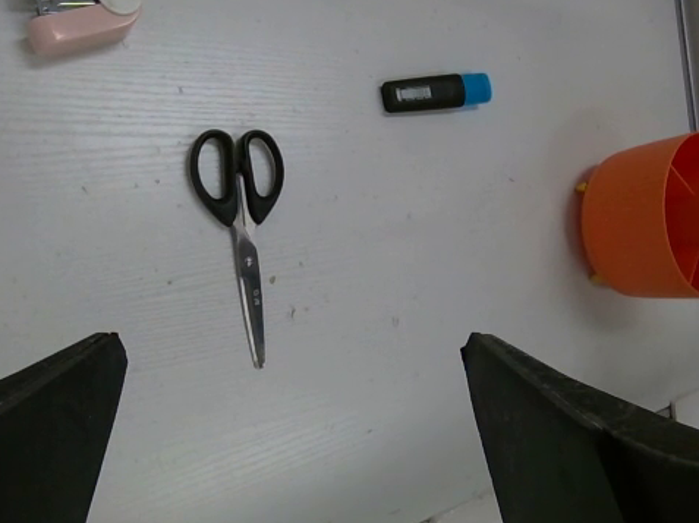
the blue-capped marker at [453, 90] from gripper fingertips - 36.9 centimeters
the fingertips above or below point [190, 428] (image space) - above
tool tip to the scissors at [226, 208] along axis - 18.6 centimeters
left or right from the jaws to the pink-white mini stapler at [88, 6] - left
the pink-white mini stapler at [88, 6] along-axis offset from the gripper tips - 23.5 centimeters
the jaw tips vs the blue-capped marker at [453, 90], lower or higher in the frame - lower
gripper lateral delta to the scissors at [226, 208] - left by 5.1 centimeters
